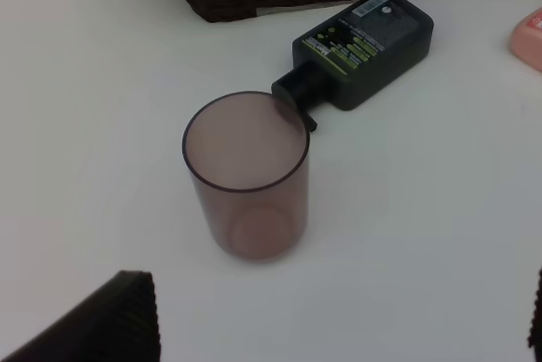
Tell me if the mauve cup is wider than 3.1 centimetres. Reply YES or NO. YES
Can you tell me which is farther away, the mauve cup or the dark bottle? the dark bottle
